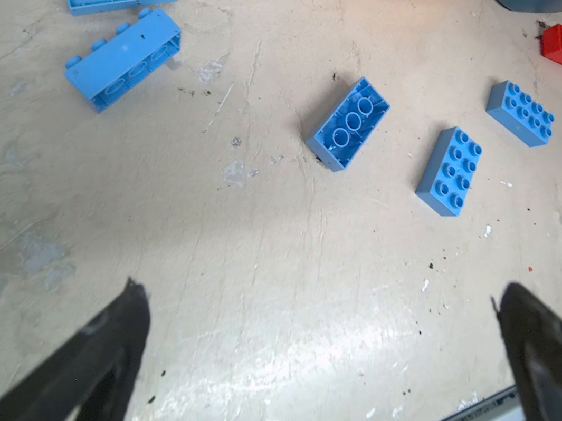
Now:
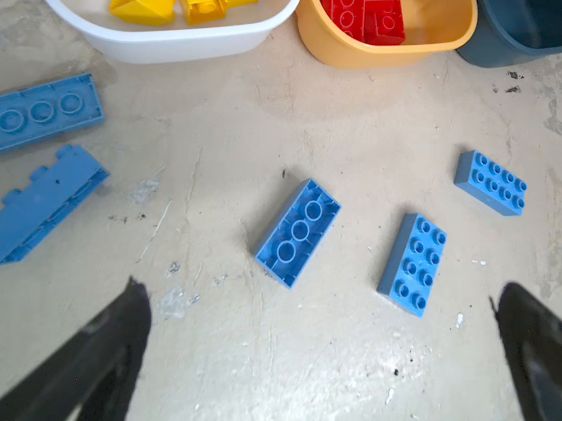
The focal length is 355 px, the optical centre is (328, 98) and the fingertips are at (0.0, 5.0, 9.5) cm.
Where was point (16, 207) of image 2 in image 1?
[101, 54]
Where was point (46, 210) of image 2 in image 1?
[128, 63]
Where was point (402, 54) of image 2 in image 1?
out of view
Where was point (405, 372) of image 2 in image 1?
[438, 267]
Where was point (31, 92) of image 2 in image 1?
out of view
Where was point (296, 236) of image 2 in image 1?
[350, 125]
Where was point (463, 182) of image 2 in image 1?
[496, 107]
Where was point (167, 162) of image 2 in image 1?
[230, 48]
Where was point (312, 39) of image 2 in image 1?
out of view
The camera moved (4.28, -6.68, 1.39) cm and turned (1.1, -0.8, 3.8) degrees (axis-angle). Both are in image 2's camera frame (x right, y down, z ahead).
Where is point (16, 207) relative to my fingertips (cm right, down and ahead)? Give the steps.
Match in image 1: (101, 54)
Lens distortion: small
Without the rotation = (101, 54) rotated by (-1.1, 0.8, -3.8) degrees = (106, 76)
Parallax in y = 76 - 207 = -131 px
Pixels from centre = 76 - 98 = -22 px
Depth = (focal length · move down - pixels from centre · move ahead) / parallax = (355 · (-6.68) - (-22) · 1.39) / (-131) = (-2371.4 - (-30.58)) / (-131) = -2340.82 / (-131) = 17.9 cm
Right of the camera ≈ -15.8 cm
Down from the camera ≈ 5.2 cm
From the fingertips = (right, down, depth) - fingertips = (-15.8, 5.2, 17.9) - (0.0, 5.0, 9.5) = (-15.8, 0.2, 8.4) cm
Is that point where the fingertips would close? no
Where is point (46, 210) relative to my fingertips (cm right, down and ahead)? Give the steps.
Match in image 1: (128, 63)
Lens distortion: small
Without the rotation = (128, 63) rotated by (-1.1, 0.8, -3.8) degrees = (133, 83)
Parallax in y = 83 - 210 = -127 px
Pixels from centre = 83 - 98 = -15 px
Depth = (focal length · move down - pixels from centre · move ahead) / parallax = (355 · (-6.68) - (-15) · 1.39) / (-127) = (-2371.4 - (-20.85)) / (-127) = -2350.55 / (-127) = 18.5 cm
Right of the camera ≈ -14.7 cm
Down from the camera ≈ 5.5 cm
From the fingertips = (right, down, depth) - fingertips = (-14.7, 5.5, 18.5) - (0.0, 5.0, 9.5) = (-14.7, 0.5, 9.0) cm
Is that point where the fingertips would close? no
